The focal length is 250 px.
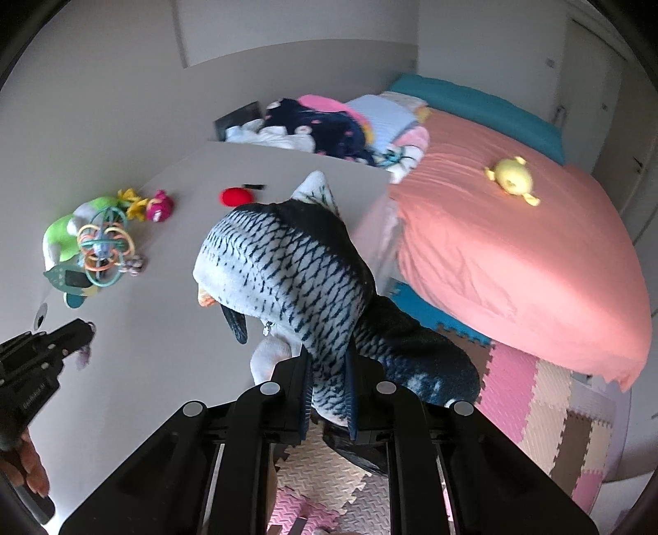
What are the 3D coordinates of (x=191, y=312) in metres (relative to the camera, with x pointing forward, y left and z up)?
(0.247, 0.150, -0.039)

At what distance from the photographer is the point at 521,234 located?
26.85 inches

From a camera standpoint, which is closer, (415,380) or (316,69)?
(415,380)

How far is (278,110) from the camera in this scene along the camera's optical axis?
0.599 meters

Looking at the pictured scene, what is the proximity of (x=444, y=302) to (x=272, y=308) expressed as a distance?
91.9 cm

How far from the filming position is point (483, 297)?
77.6cm

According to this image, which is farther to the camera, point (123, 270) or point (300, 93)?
point (300, 93)

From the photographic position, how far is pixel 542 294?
0.629 meters

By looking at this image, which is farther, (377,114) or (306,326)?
(377,114)

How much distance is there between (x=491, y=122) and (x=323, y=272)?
191.3 cm

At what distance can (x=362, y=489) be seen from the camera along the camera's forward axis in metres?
0.633

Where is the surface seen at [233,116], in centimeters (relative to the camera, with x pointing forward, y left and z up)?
(56.6, 26.3, 44.7)

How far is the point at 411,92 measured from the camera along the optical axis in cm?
134.7

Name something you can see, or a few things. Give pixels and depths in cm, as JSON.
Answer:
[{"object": "plush fish", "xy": [287, 280], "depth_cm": 10.8}]

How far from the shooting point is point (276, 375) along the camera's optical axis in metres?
0.085

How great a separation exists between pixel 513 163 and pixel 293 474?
1.453m

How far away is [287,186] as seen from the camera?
0.367 metres

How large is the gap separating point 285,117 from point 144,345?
0.649 metres
